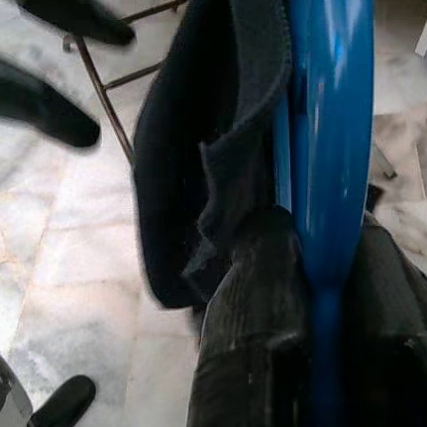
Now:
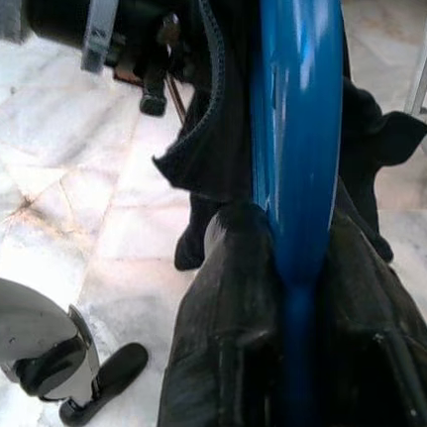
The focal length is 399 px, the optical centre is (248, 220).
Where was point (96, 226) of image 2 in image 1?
[32, 253]
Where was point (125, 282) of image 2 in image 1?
[67, 311]
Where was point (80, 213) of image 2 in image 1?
[13, 241]
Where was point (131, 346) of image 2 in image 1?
[76, 379]
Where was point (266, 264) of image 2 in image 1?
on the gripper
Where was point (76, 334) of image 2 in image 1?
out of view
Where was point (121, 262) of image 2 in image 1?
[61, 289]
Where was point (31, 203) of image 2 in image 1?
out of view
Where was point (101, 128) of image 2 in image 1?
[32, 149]
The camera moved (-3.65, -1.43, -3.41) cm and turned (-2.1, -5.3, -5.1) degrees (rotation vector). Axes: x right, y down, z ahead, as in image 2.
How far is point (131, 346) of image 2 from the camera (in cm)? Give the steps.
Match in image 1: (76, 379)
Lens distortion: small
Corrected for the turn = (76, 379) rotated by (2.1, 5.3, 5.1) degrees = (108, 344)
Shift in x = 108 − 131 = -23 px
Pixels from centre = 108 − 248 = -140 px
Depth = (focal length × move right − pixels from centre × move ahead) / shift = (399 × (-3.65) − (-140) × (-3.41)) / (-23) = (-1456.35 − 477.4) / (-23) = -1933.75 / (-23) = 84.1 cm
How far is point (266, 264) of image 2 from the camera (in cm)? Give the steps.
Match in image 1: it moves with the camera, so can't triangulate
Depth by eye ≈ 6.6 cm
